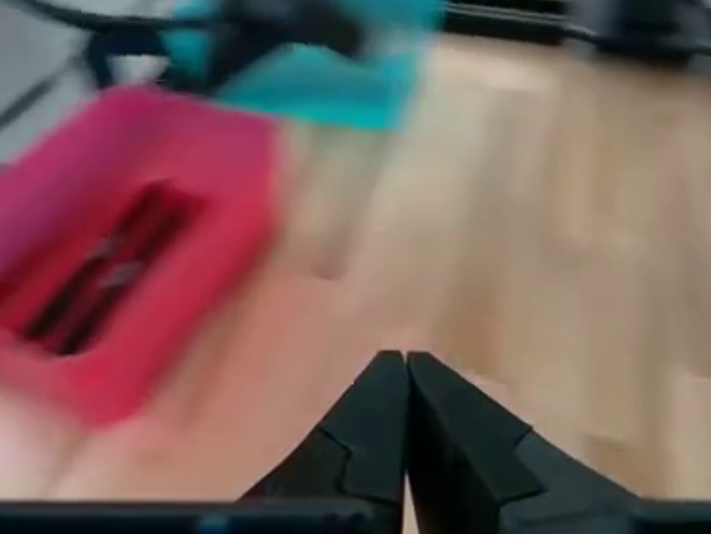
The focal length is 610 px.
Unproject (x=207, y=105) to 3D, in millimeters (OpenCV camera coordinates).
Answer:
(-89, -97, 367)

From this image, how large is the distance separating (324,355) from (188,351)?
71 mm

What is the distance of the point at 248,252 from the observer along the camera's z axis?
35.7cm

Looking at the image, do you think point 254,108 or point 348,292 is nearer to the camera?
point 348,292

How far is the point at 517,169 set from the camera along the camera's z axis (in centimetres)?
43.5

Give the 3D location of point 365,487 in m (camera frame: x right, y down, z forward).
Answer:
(0.001, 0.022, 0.060)

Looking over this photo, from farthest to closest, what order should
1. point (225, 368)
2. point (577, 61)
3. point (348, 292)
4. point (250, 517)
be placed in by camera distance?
point (577, 61)
point (348, 292)
point (225, 368)
point (250, 517)

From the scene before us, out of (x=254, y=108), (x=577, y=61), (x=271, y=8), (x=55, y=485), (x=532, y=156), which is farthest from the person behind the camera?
(x=577, y=61)

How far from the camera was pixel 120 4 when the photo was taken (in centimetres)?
264.0

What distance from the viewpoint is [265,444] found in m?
0.28

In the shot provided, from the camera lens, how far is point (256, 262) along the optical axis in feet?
1.21

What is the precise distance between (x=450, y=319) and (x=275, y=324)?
0.317ft

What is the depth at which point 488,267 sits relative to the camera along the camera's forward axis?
366 mm

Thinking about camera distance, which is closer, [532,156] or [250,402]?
[250,402]

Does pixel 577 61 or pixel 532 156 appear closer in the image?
pixel 532 156

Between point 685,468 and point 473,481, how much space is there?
26.0 cm

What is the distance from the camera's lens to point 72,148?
0.36 metres

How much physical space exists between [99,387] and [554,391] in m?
0.21

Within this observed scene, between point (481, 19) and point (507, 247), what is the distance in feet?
0.96

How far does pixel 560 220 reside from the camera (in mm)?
396

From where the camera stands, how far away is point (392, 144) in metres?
0.46

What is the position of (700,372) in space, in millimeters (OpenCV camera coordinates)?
(178, 54, 313)

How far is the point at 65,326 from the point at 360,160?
8.83 inches
